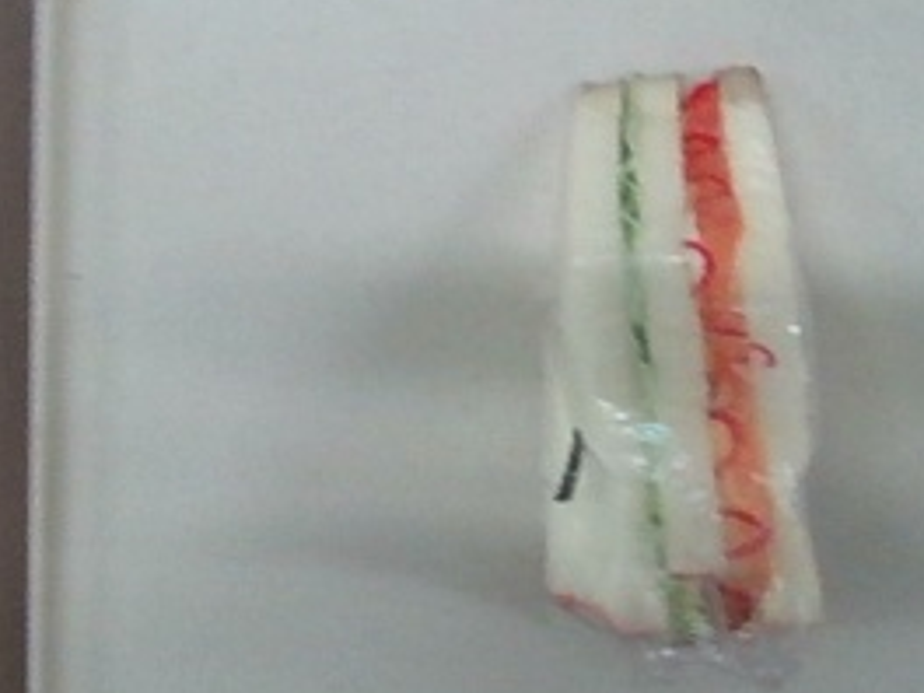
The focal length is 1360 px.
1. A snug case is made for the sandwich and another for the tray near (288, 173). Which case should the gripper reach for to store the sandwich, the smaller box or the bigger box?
The smaller box.
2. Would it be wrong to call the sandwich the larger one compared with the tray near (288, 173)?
Yes.
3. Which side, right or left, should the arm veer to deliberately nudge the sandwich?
Right.
